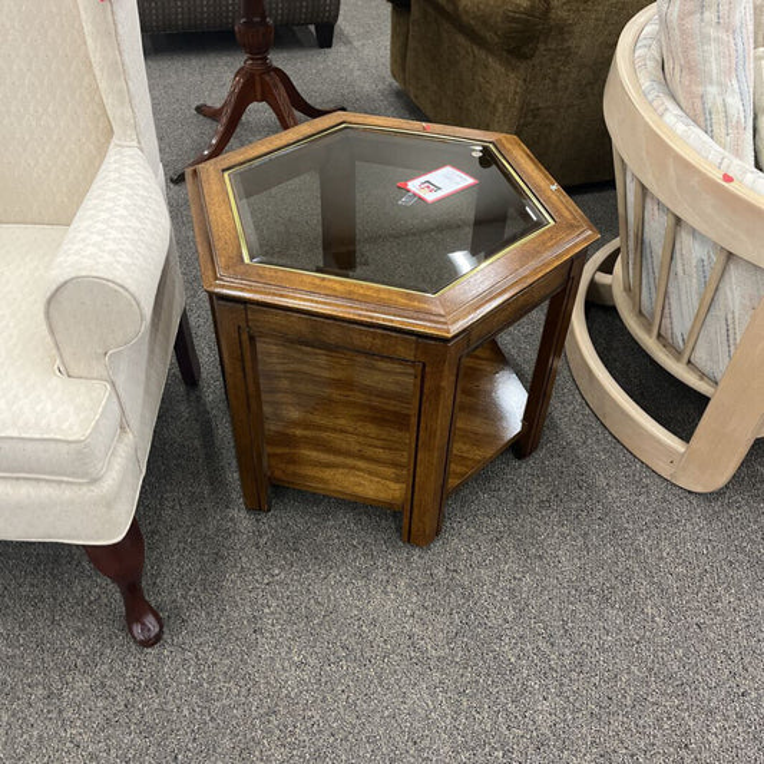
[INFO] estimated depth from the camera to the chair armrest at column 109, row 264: 1.53 metres
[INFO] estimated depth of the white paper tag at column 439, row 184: 1.82 metres
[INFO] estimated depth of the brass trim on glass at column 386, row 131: 1.95 metres
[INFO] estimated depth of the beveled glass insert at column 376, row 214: 1.78 metres
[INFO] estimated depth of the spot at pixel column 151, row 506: 1.99 metres
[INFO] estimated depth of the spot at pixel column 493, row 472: 2.07 metres
